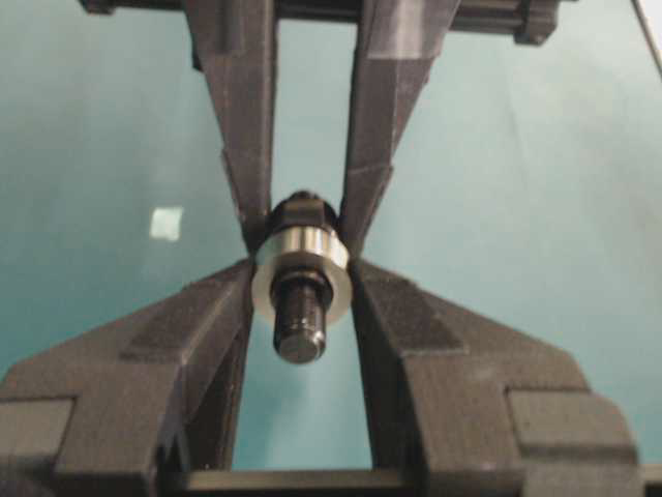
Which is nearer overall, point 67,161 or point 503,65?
point 67,161

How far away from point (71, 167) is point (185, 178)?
3.9cm

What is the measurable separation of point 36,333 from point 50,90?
0.101m

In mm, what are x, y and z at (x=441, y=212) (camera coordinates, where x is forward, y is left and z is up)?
(261, -48, 12)

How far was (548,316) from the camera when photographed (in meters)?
0.246

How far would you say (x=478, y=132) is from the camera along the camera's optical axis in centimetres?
29.4

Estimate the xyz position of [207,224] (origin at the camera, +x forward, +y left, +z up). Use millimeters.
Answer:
(231, 39, 7)

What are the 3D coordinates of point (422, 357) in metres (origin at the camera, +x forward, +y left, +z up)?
(0.080, -0.013, -0.014)

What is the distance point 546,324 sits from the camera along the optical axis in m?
0.244

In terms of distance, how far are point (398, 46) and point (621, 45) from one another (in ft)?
1.005

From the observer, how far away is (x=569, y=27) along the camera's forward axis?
362mm

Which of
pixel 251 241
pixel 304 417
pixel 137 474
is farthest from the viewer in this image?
pixel 304 417

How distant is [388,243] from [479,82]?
0.376ft

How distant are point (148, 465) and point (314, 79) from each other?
242 millimetres

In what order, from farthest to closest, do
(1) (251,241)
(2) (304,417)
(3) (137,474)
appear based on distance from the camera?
(2) (304,417) → (1) (251,241) → (3) (137,474)

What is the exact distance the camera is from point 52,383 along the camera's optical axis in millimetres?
76

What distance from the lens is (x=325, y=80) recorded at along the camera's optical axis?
28.8cm

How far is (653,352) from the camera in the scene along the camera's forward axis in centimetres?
25.0

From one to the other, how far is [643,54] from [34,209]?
32.9 cm

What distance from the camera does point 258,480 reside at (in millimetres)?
69

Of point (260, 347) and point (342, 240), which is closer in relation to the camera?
point (342, 240)

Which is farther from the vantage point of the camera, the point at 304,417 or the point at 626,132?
the point at 626,132

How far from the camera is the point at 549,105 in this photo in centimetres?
31.9
